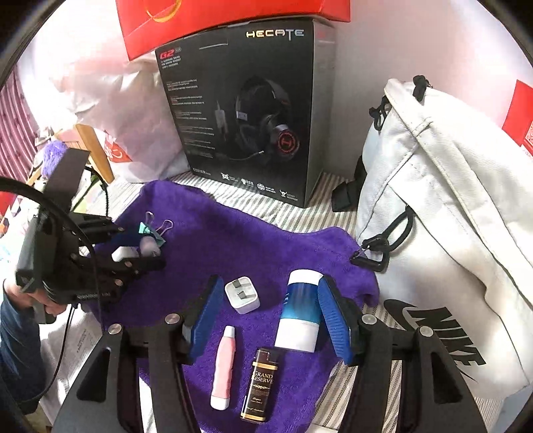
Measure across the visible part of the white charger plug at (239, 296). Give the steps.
Real size ~ 2.7 cm
Edges: (229, 301), (256, 289)
Apparent size = sqrt((256 - 229)**2 + (301 - 289)**2) = 30 px
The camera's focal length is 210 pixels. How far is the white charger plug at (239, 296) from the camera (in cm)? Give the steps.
Distance from the camera = focal length * real size / apparent size = 210 * 2.7 / 30 = 18.9 cm
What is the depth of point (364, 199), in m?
0.167
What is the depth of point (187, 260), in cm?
23.6
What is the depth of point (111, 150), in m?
0.240
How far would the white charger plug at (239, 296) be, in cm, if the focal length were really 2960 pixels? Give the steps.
Distance from the camera = focal length * real size / apparent size = 2960 * 2.7 / 30 = 266.4 cm
